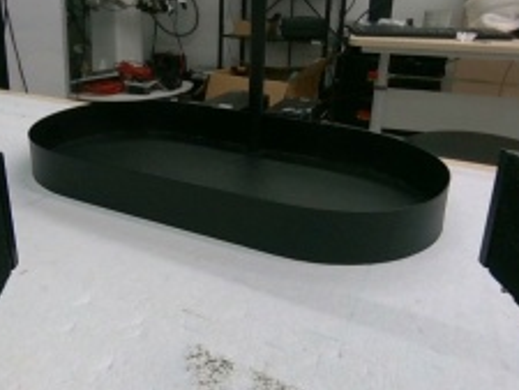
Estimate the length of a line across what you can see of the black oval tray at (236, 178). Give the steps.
Actual size: about 25.1 cm
Edges: (31, 148), (444, 212)
Apparent size = sqrt((444 - 31)^2 + (212 - 148)^2) = 418 px
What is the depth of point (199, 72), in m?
3.560
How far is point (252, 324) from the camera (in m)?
0.209
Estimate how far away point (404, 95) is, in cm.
177.6
